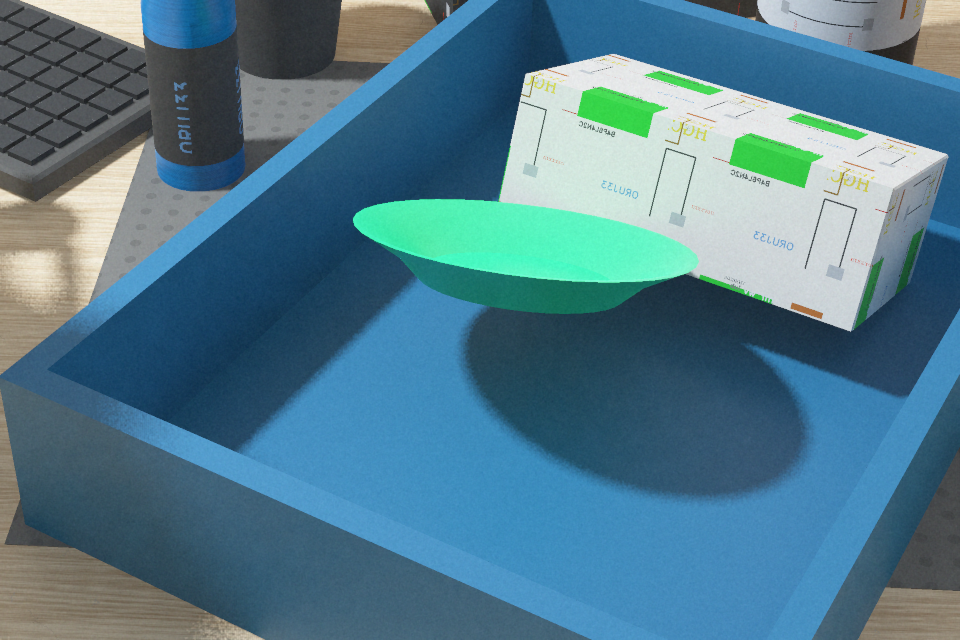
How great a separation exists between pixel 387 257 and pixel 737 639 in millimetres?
269

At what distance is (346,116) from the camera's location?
2.558ft

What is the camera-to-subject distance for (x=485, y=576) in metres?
0.563

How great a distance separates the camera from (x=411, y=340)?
0.771 meters

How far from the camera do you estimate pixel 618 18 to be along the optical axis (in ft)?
2.908

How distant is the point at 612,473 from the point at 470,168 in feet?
0.752

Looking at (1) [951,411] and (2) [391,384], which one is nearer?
(1) [951,411]

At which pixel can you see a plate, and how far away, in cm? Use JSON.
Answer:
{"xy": [524, 252], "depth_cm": 75.3}

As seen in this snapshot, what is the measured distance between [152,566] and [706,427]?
0.236 m

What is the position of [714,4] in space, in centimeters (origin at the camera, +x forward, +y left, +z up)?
(100.8, -13.5, 18.2)

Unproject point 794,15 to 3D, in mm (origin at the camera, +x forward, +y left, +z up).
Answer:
(913, -164, 159)

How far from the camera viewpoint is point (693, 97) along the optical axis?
0.797 metres

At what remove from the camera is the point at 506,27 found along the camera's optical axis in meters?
0.890

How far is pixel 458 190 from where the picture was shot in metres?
0.865

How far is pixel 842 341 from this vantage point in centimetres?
77.9

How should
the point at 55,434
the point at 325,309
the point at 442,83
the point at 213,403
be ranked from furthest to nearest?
the point at 442,83, the point at 325,309, the point at 213,403, the point at 55,434

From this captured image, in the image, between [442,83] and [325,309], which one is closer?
[325,309]

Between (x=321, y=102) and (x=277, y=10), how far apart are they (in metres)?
0.053
